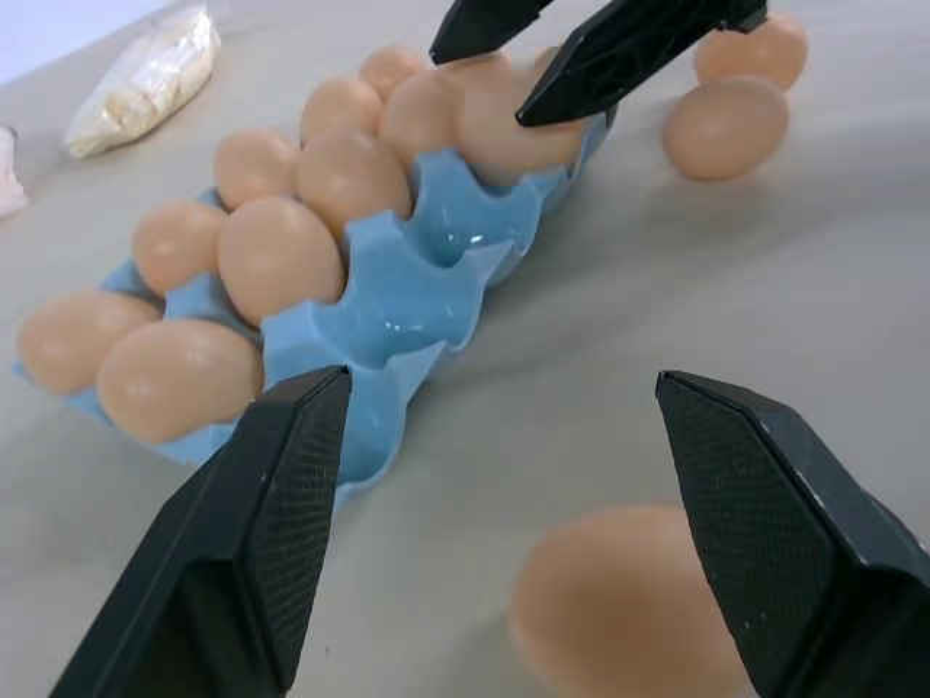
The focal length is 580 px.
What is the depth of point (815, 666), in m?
0.06
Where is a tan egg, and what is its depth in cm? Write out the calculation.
Pixel: (179, 377)
Edges: (161, 321), (197, 427)
Size in the image = sqrt((197 - 161)^2 + (427 - 321)^2) = 112 px
Physical size: about 3.4 cm
Depth = focal length * physical size / size in the image = 580 * 3.4 / 112 = 17.6 cm
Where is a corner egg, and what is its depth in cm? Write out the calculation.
Pixel: (279, 253)
Edges: (222, 274), (333, 239)
Size in the image = sqrt((333 - 222)^2 + (274 - 239)^2) = 116 px
Physical size: about 3.9 cm
Depth = focal length * physical size / size in the image = 580 * 3.9 / 116 = 19.5 cm
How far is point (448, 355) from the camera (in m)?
0.17
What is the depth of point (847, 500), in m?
0.06
